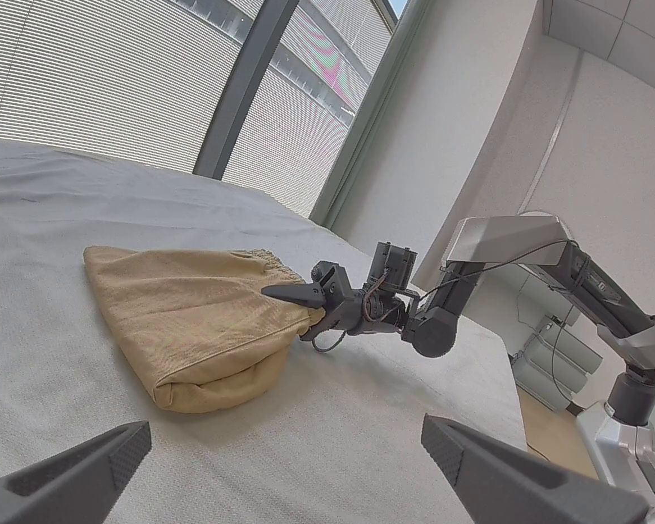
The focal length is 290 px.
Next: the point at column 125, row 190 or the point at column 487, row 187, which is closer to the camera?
the point at column 125, row 190
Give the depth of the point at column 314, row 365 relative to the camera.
approx. 35.5 centimetres
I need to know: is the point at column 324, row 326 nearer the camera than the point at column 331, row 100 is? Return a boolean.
true
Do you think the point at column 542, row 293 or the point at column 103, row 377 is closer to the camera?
the point at column 103, row 377
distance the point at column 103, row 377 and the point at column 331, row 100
approx. 200.9 centimetres
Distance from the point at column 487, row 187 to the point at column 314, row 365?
approx. 261.0 centimetres
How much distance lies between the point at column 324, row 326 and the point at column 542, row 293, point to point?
approx. 257.1 centimetres
